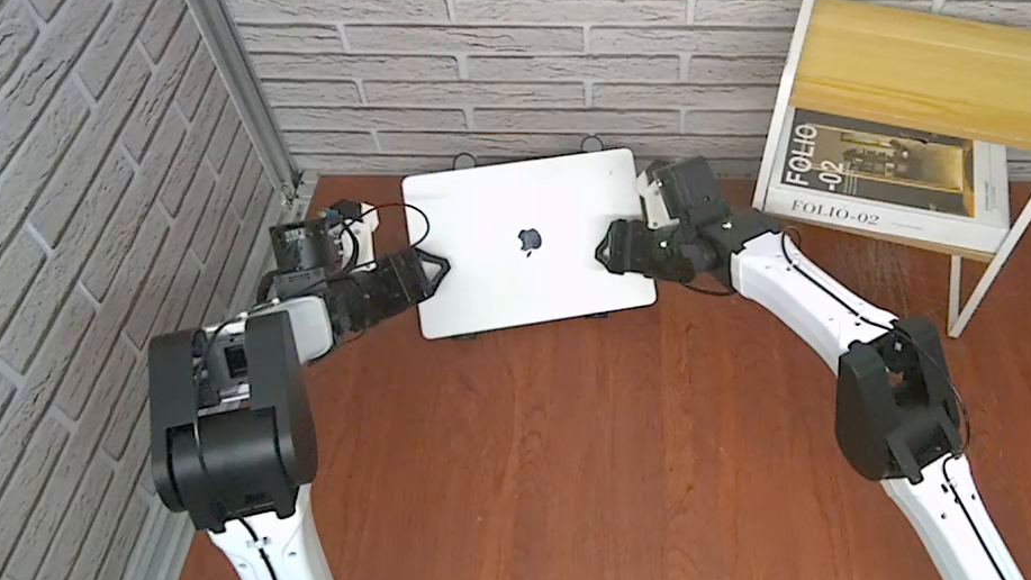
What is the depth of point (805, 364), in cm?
103.1
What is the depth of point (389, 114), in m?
1.179
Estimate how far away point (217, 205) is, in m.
1.078
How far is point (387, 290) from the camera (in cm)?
93.5
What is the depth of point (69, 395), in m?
0.788
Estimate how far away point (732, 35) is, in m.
1.075
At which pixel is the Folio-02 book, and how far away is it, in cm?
(833, 170), 96.6 cm
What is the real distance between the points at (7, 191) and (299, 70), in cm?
46.8
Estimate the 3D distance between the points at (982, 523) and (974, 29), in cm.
54.6
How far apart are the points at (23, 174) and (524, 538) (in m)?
0.593
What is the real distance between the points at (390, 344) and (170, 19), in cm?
46.4
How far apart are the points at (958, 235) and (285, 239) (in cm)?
73.3
